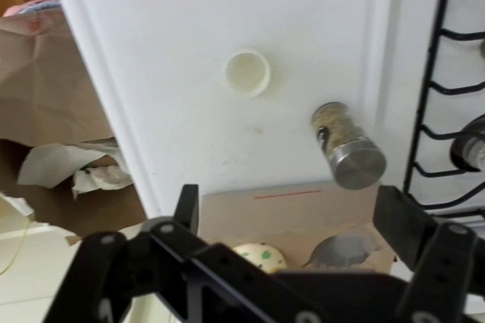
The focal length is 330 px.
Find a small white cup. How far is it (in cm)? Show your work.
Pixel: (248, 73)
Edge pixels: (230, 58), (267, 87)
Size in pixels = sqrt((267 - 230)^2 + (87 - 58)^2) = 47 px
Physical size: about 4.5 cm
Distance from the camera = focal length * physical size / size in pixels = 330 * 4.5 / 47 = 31.6 cm
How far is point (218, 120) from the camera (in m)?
0.358
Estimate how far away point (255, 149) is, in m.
0.380
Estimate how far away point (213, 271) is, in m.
0.086
